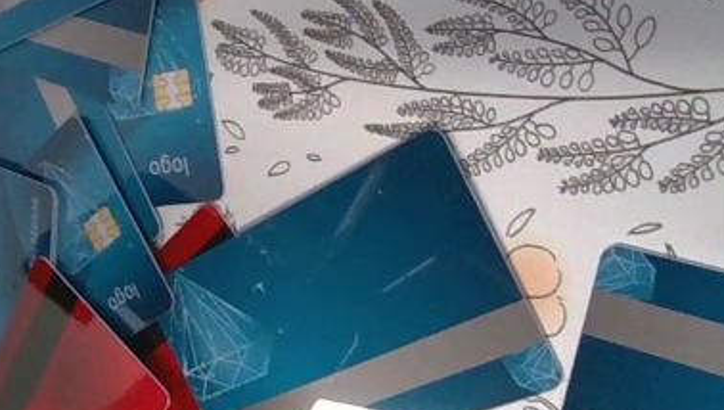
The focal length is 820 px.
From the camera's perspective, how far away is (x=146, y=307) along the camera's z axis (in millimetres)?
197

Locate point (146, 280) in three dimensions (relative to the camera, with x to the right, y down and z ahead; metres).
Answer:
(-0.053, 0.018, 0.195)

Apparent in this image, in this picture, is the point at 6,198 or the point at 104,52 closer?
the point at 104,52

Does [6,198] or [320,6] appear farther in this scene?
[6,198]

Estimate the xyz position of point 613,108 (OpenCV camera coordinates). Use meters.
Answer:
(0.041, -0.016, 0.145)

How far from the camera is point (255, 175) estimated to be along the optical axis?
0.588 ft

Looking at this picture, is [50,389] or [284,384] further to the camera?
[50,389]

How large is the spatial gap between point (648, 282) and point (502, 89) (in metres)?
0.042

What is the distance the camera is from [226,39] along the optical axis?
0.178 metres

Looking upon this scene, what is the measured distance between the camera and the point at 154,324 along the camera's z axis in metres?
0.198

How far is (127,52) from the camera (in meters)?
0.188

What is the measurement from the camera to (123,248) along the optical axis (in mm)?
196

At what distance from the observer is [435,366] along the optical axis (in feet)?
0.546

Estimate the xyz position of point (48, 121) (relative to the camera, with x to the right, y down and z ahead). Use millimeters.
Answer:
(-81, -21, 205)

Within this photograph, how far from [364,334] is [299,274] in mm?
19

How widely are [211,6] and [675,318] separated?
0.111m

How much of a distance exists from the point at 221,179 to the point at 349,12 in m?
0.047

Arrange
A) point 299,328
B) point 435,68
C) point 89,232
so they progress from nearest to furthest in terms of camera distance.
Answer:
point 435,68
point 299,328
point 89,232

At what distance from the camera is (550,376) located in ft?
0.514

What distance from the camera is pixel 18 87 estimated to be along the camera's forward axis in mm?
207

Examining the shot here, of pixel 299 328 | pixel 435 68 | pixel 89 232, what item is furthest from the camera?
pixel 89 232
